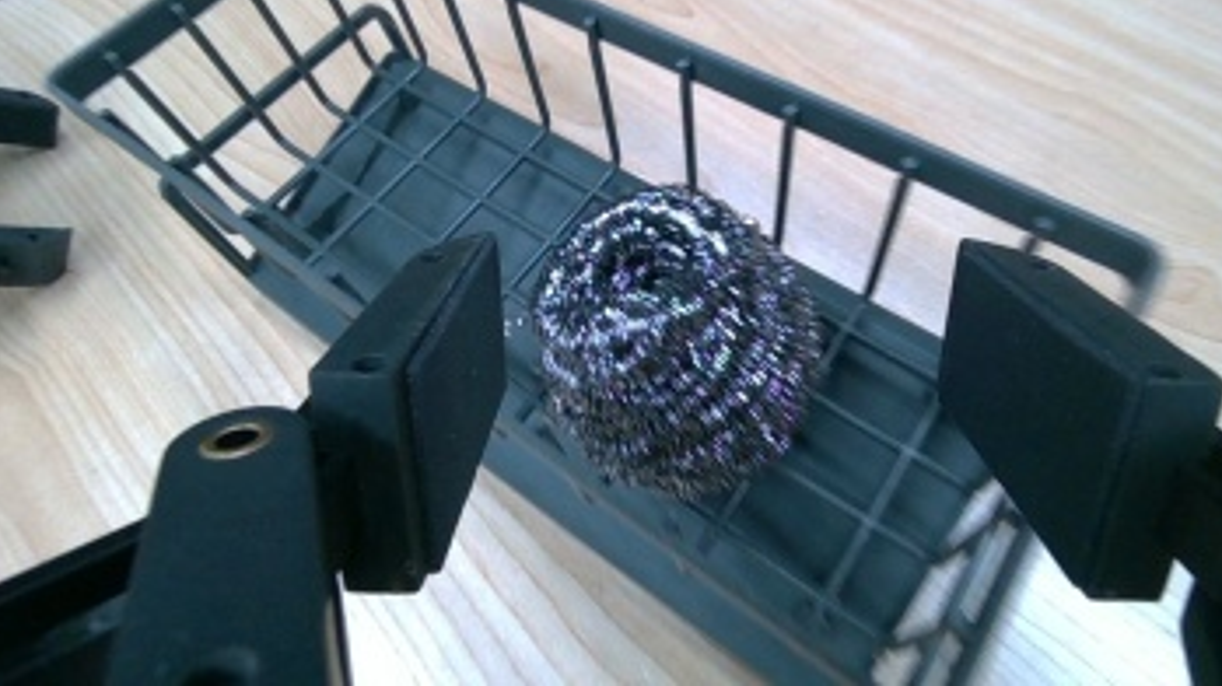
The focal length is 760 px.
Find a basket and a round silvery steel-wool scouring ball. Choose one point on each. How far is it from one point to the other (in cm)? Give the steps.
Basket: pixel (376, 99), depth ≈ 26.2 cm
Round silvery steel-wool scouring ball: pixel (674, 316), depth ≈ 13.8 cm
Gap across the image ≈ 12.1 cm
Depth gap = 26.2 - 13.8 = 12.4 cm
Total distance = sqrt(gap across the image^2 + depth gap^2) = sqrt(12.1^2 + 12.4^2) = 17.3 cm
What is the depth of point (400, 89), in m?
0.255
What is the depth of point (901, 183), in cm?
15.4
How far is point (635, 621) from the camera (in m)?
0.203
